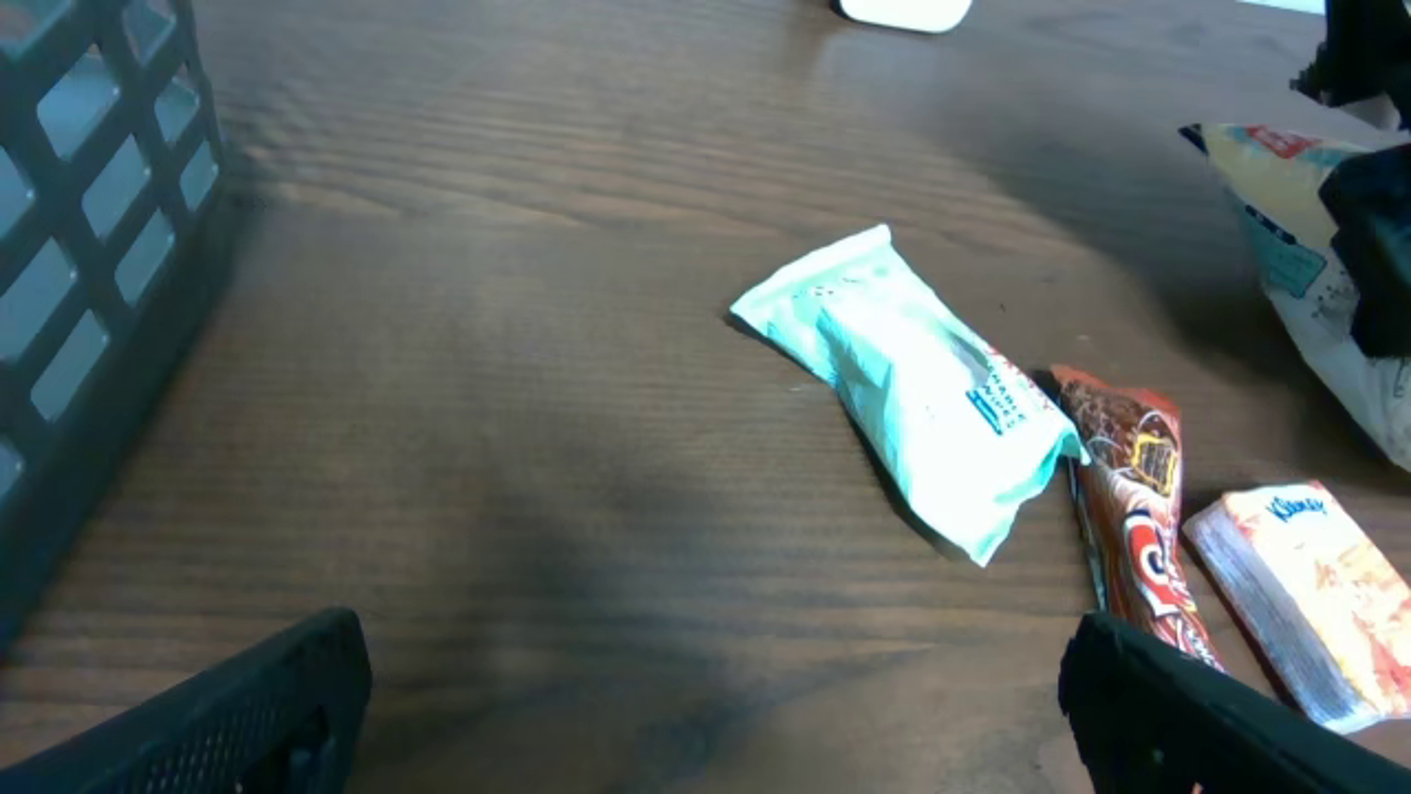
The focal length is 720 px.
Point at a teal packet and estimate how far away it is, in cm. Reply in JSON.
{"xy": [973, 433], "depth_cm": 22.9}
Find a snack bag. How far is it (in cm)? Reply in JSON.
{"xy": [1129, 417], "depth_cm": 25.4}
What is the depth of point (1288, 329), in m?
0.32
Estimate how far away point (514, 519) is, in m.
0.21
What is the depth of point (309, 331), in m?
0.24
